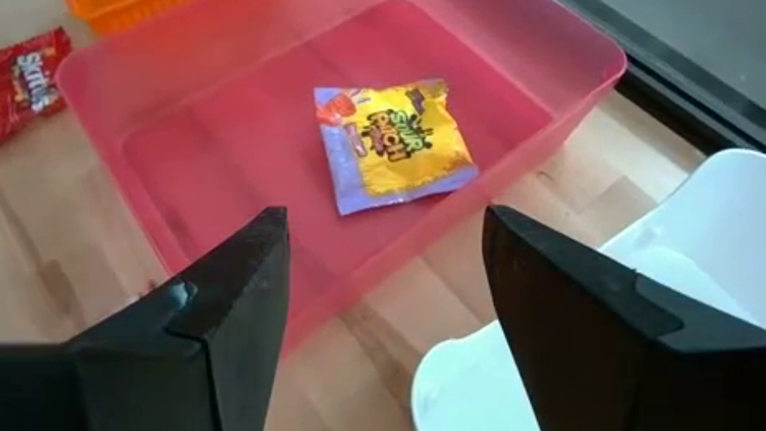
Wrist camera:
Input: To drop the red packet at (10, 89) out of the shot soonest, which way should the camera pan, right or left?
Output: Right
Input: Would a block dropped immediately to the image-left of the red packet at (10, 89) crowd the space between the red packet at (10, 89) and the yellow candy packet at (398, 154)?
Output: No
